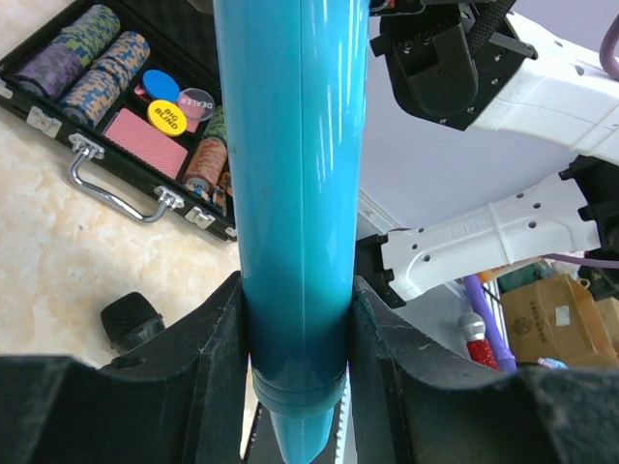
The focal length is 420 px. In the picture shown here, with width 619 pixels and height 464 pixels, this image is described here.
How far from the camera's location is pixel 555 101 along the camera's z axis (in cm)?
26.9

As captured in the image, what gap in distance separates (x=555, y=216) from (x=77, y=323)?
0.438 m

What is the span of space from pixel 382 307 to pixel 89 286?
0.357 meters

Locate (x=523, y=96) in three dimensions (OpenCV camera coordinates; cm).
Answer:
(13.2, -8.4, 26.0)

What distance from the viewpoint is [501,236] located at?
15.92 inches

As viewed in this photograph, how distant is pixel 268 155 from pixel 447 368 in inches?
2.21

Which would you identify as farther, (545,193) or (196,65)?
(196,65)

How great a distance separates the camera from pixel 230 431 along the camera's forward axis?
0.094 m

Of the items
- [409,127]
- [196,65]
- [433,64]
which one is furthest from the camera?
[409,127]

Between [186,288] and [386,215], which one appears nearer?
[186,288]

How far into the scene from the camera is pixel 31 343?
33.2 cm

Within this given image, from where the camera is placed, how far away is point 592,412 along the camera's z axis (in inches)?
1.23

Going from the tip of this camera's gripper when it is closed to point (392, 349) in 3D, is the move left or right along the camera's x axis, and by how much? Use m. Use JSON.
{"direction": "right", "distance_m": 0.021}

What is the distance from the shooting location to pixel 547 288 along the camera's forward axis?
292.0 cm

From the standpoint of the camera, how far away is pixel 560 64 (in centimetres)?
25.5

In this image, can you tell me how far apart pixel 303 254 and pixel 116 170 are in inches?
15.88

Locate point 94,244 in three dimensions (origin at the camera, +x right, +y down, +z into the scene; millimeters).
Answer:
(-213, 12, 406)

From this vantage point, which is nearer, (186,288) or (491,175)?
(186,288)

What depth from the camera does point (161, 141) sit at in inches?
19.45

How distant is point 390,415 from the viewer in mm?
70

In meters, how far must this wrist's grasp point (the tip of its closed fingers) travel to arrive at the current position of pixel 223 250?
0.380

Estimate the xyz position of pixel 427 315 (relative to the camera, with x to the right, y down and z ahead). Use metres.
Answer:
(0.209, 0.148, 0.746)

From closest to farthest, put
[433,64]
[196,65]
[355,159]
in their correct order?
[355,159] → [433,64] → [196,65]

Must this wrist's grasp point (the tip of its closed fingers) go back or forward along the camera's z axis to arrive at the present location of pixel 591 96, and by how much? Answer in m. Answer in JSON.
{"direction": "forward", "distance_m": 0.120}

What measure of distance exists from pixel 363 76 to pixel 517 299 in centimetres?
333.9

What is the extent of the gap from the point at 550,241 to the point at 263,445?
0.346 metres

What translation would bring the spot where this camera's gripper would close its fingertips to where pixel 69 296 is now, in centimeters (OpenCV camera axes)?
(-21.2, 3.9, 21.9)
